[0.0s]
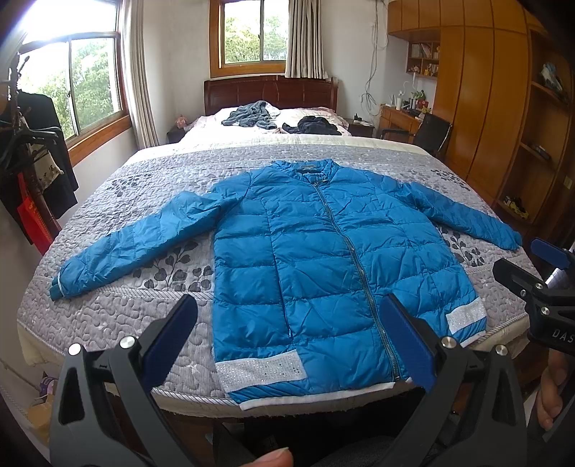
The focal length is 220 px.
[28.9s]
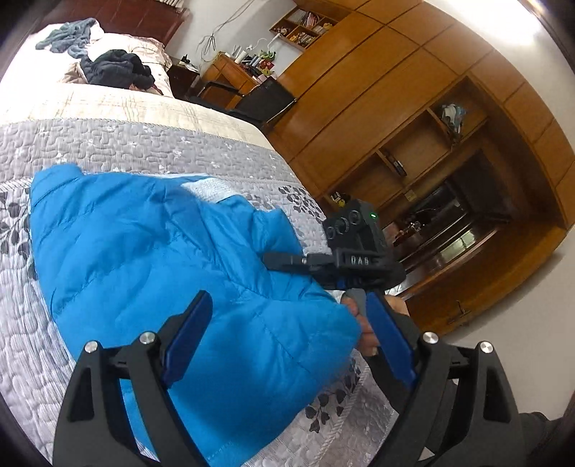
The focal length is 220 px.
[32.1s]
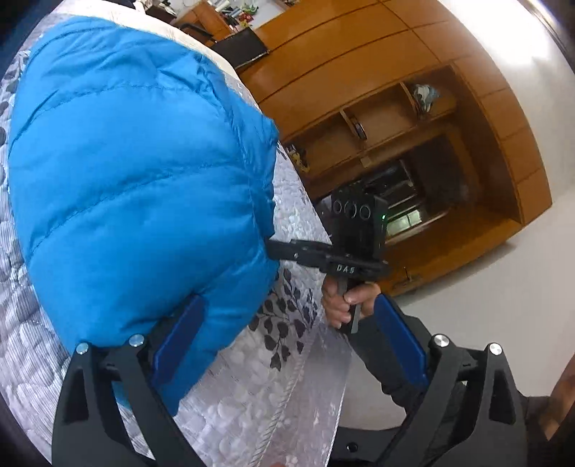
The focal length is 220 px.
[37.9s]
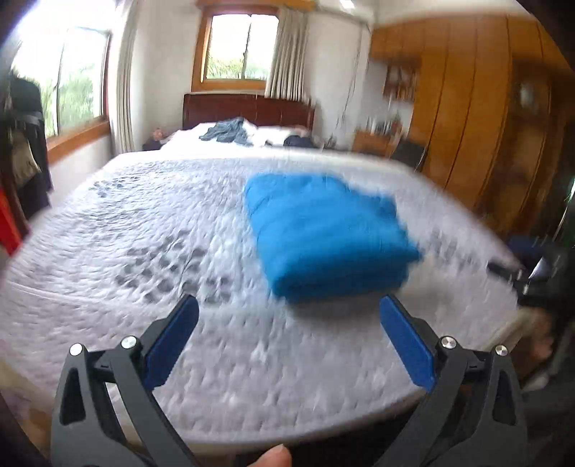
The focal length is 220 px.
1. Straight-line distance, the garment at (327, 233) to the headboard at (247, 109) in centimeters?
~300 cm.
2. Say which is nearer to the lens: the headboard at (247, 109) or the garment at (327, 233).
The garment.
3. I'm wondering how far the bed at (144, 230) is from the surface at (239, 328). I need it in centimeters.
~28 cm.
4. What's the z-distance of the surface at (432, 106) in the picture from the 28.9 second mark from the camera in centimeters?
~109 cm.
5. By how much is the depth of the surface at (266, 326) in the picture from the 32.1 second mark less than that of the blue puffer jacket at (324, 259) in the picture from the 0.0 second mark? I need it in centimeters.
10 cm.
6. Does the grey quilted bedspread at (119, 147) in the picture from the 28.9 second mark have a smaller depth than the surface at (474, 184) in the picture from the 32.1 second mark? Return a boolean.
True
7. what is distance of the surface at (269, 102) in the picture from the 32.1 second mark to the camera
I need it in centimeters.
~139 cm.
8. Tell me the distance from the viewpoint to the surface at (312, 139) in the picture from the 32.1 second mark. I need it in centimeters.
~155 cm.
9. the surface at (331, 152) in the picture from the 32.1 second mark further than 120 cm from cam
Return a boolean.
True
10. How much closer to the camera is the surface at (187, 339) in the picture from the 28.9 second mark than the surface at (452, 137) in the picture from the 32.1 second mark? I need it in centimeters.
133 cm.
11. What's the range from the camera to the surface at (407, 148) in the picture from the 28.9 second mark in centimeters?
~139 cm.
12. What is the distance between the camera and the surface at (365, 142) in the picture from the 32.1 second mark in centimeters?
~147 cm.
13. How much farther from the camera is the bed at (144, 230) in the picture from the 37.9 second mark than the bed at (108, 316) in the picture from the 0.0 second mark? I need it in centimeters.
9 cm.
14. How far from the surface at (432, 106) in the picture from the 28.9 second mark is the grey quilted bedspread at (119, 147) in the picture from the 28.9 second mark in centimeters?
~169 cm.
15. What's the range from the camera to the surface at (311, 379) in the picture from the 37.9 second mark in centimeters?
~20 cm.
